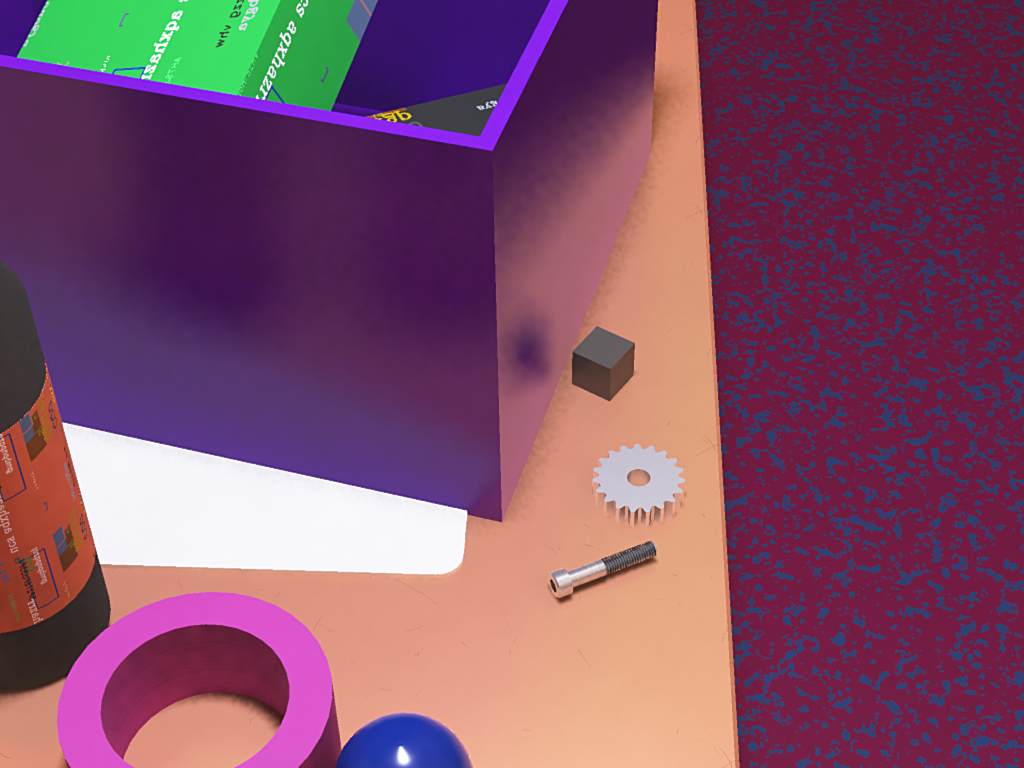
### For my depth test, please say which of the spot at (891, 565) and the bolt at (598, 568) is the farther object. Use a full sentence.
Of the spot at (891, 565) and the bolt at (598, 568), the one sitting further away is the spot at (891, 565).

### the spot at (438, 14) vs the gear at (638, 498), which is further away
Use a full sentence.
Ranking the spot at (438, 14) and the gear at (638, 498) by depth, the farther comes out as the spot at (438, 14).

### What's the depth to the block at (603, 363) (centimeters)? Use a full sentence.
Seen from the camera, the block at (603, 363) lies at a depth of 90 cm.

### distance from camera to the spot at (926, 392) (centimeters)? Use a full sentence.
The distance from the camera to the spot at (926, 392) is 198 cm.

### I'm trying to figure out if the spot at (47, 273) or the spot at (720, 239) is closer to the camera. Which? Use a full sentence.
Checking the spot at (47, 273) against the spot at (720, 239), the one with less depth is the spot at (47, 273).

